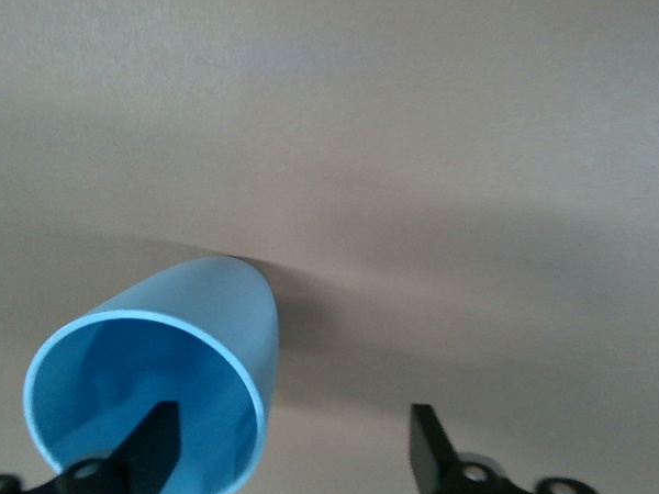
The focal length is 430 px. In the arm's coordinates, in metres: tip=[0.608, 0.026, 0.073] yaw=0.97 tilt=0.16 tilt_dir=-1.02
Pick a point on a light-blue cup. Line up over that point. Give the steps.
Light-blue cup: pixel (122, 370)
Going straight down, the gripper lands at: (314, 332)
Error right in the image ≈ -0.081 m
Error up in the image ≈ 0.008 m (measured in the arm's xy plane; from this camera angle, the point appears below the landing spot)
Image right, in the arm's axes = (cos(yaw), sin(yaw)) = (cos(0.97), sin(0.97)) = (0.565, 0.825)
Image up, in the arm's axes = (-sin(yaw), cos(yaw)) = (-0.825, 0.565)
Move = error right × image right + error up × image up = -0.081 × (0.565, 0.825) + 0.008 × (-0.825, 0.565) = (-0.052, -0.062) m
New position = tip + move = (0.608, 0.026) + (-0.052, -0.062) = (0.556, -0.036) m
Distance to move = √((-0.052)² + (-0.062)²) = 0.081 m
Lined up to begin with (within 0.02 m)? 0.081 ≥ 0.02, so no
